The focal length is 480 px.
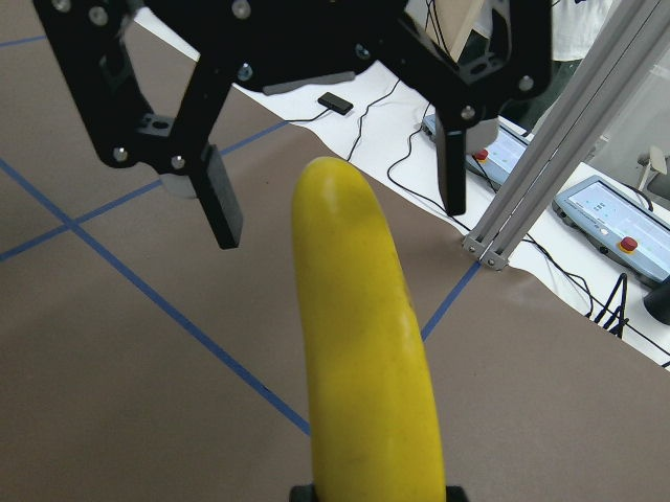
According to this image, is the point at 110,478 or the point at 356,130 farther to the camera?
the point at 356,130

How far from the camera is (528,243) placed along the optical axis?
3.120ft

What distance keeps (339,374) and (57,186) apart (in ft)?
1.942

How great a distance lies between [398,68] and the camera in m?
0.144

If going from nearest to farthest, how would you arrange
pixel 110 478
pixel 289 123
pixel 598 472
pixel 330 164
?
pixel 330 164 < pixel 110 478 < pixel 598 472 < pixel 289 123

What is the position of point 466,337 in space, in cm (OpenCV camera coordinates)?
(16.4, 11.0, 60.3)

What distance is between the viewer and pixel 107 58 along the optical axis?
139mm

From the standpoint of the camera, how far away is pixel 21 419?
41.1 centimetres

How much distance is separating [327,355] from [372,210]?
0.056 meters

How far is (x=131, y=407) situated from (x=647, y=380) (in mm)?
628

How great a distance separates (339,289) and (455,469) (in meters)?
0.411

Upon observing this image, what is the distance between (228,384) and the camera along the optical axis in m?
0.482

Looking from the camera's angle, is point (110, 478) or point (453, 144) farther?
point (110, 478)

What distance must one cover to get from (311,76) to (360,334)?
0.078 m

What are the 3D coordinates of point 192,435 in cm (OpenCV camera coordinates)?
(-13.0, 17.0, 43.9)

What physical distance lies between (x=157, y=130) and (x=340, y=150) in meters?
0.866

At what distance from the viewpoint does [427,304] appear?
0.624m

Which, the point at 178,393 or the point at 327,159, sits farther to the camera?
the point at 178,393

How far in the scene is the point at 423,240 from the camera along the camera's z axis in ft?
2.329

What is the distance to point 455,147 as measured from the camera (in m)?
0.166

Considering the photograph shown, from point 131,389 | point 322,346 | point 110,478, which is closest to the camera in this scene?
point 322,346

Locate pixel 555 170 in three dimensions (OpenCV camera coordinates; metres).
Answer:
(0.268, -0.095, 0.587)

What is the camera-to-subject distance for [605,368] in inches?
24.70
